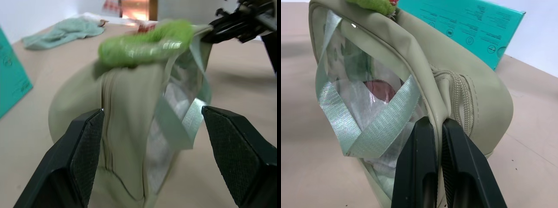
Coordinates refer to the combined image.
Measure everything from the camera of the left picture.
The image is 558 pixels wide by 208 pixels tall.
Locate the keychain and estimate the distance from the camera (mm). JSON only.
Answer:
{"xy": [144, 42], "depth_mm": 131}

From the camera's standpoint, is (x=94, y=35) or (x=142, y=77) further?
(x=94, y=35)

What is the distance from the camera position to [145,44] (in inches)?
5.07

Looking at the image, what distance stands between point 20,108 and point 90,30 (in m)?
0.39

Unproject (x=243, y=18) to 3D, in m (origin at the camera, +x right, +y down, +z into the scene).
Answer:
(0.154, -0.126, 0.247)

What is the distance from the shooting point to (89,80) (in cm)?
13.1

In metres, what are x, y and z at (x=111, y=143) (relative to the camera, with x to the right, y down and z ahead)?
(-0.020, 0.029, 0.124)

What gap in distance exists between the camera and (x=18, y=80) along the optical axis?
1.122 feet

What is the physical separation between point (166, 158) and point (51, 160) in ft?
0.53

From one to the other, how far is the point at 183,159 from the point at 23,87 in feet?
1.13

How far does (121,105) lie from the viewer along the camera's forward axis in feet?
0.38

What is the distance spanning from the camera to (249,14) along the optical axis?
24.3 centimetres

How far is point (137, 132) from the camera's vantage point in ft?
0.37

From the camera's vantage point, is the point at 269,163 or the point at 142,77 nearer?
the point at 269,163

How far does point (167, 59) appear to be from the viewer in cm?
12.4

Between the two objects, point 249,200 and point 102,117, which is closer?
point 249,200

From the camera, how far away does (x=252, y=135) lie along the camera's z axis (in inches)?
2.61

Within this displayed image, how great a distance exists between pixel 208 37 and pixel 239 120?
0.709 ft
